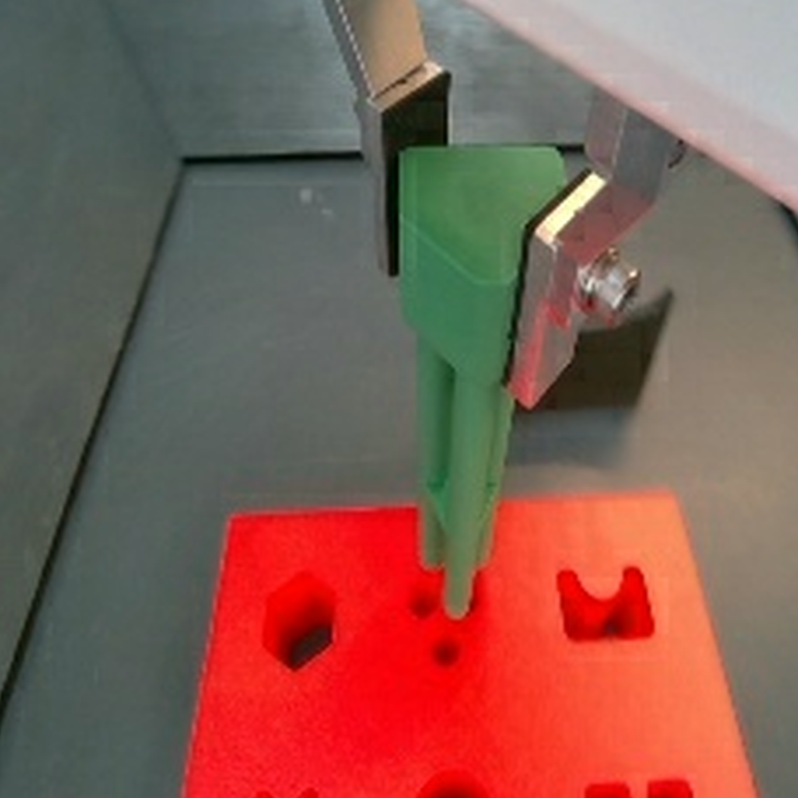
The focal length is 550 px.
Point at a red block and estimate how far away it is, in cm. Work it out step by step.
Location: (348, 680)
Edges: (204, 673), (722, 673)
Span in the image = 722 - 204 = 518 px
Physical span ≈ 22.6 cm
Depth = focal length * physical span / span in the image = 550 * 22.6 / 518 = 24.0 cm
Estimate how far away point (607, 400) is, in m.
0.366
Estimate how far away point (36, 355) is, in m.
0.331
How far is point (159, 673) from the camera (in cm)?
28.8
